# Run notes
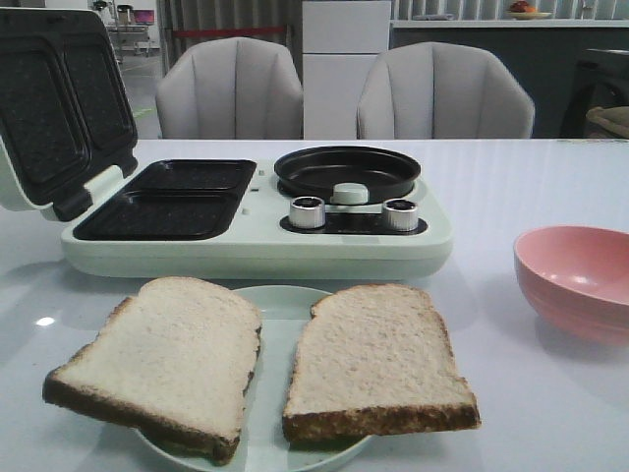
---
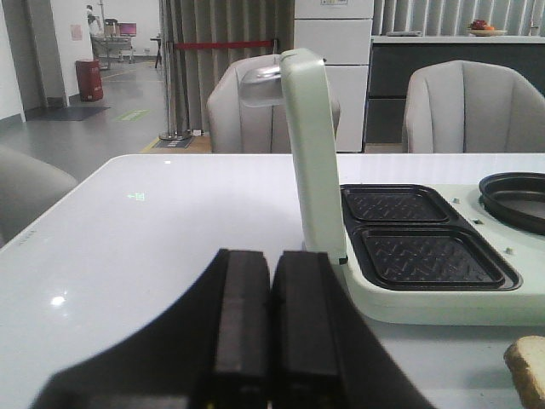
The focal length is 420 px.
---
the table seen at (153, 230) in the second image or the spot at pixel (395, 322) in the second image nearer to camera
spot at pixel (395, 322) in the second image

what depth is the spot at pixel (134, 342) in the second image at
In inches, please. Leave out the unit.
2.9

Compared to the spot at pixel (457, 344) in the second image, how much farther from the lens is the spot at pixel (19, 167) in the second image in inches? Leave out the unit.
12.3

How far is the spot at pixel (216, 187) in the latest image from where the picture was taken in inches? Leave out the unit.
29.0

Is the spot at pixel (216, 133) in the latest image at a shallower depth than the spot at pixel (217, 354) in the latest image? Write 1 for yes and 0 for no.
0

